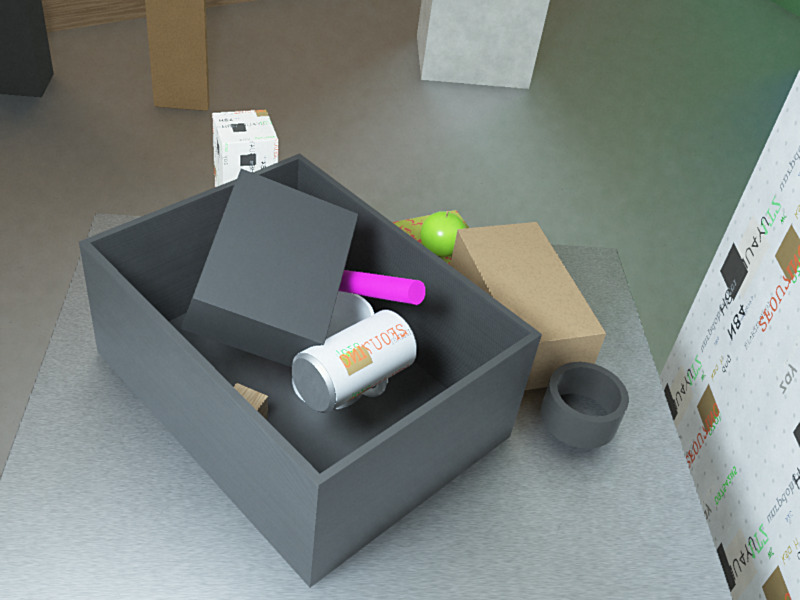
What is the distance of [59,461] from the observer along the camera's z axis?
94.3 cm

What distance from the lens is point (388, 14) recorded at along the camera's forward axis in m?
3.560

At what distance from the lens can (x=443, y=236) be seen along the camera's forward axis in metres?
1.224

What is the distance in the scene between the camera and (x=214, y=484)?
0.944m

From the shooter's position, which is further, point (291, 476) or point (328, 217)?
point (328, 217)

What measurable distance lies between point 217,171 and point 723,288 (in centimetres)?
75.4

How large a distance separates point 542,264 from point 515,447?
249 millimetres

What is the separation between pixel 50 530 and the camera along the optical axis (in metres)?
0.883

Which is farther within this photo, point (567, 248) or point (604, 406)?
point (567, 248)

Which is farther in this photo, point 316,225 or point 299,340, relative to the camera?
point 316,225

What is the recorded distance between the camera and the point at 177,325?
3.621 feet

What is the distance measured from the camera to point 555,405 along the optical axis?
1024 mm

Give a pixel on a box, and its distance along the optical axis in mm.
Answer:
[272, 270], 898 mm

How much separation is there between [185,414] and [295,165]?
0.354 m

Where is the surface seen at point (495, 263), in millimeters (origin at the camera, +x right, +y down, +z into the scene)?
(122, -46, 1131)

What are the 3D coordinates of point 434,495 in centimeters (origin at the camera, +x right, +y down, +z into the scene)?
(3.7, 21.2, 96.5)

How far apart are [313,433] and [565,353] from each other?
314 mm

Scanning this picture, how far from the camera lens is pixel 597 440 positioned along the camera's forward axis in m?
1.029
